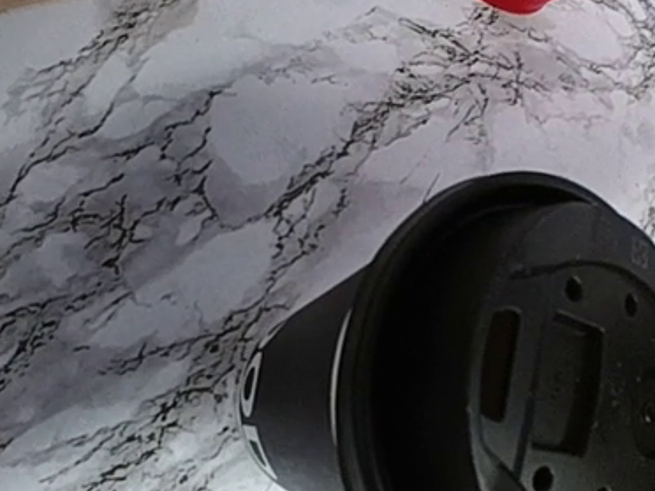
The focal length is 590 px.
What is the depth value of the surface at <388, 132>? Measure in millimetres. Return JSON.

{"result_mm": 250}

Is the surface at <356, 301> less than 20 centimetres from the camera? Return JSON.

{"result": true}

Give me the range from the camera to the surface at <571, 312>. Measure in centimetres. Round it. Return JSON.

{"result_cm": 10}

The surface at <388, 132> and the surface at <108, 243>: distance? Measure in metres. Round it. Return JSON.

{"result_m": 0.13}

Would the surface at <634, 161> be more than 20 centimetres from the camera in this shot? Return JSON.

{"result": true}

